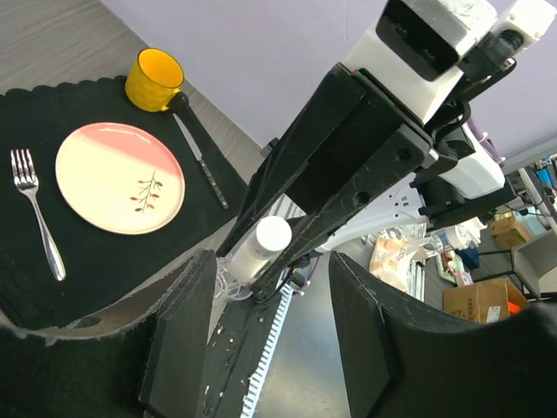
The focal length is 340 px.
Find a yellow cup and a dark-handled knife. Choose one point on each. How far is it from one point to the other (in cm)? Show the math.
Yellow cup: pixel (155, 78), depth ≈ 62.8 cm
Dark-handled knife: pixel (186, 134), depth ≈ 70.9 cm
Offset in the image plane ≈ 9.3 cm
Depth offset = 70.9 − 62.8 = 8.1 cm
Straight-line distance = √(offset in the image plane² + depth offset²) = √(9.3² + 8.1²) = 12.3 cm
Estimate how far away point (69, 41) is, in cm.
62.8
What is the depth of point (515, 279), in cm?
305.0
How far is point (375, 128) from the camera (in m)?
0.195
